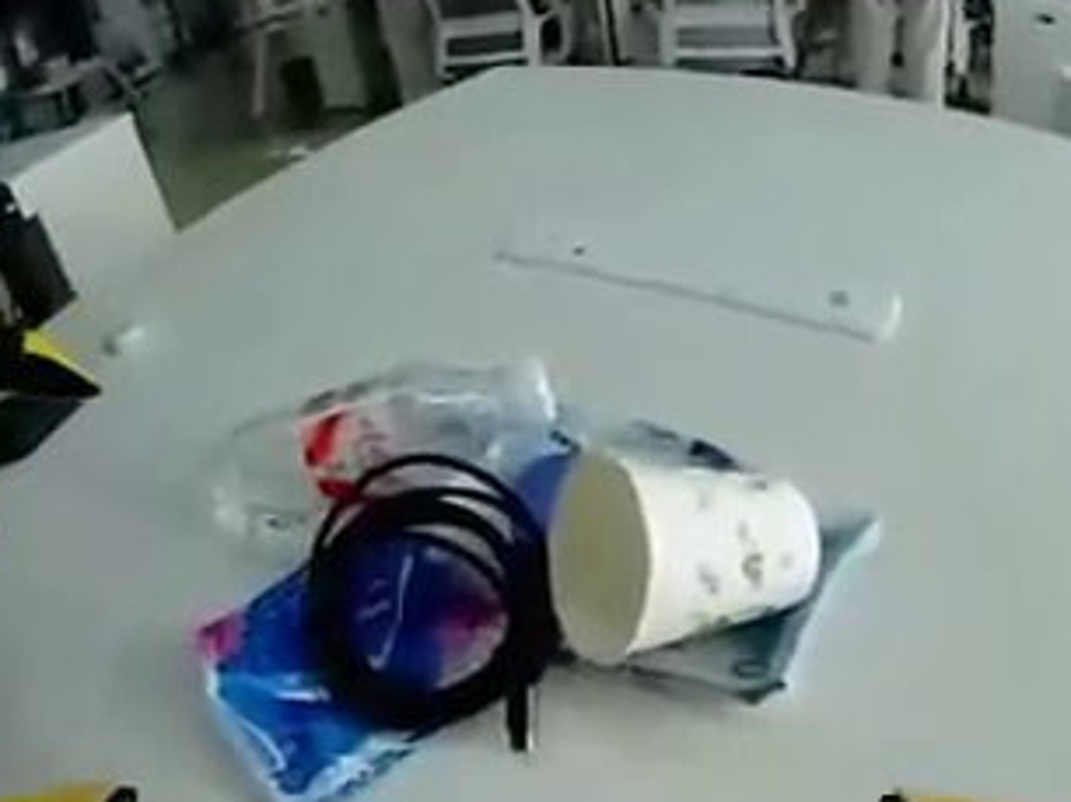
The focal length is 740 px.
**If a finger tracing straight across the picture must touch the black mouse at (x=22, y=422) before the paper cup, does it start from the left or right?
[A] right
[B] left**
B

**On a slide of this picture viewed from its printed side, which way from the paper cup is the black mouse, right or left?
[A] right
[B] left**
B

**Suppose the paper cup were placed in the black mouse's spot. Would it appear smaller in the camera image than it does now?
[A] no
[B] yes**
B

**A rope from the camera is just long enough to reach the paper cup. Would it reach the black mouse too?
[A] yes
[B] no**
B

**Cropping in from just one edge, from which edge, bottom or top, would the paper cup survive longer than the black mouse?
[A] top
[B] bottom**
A

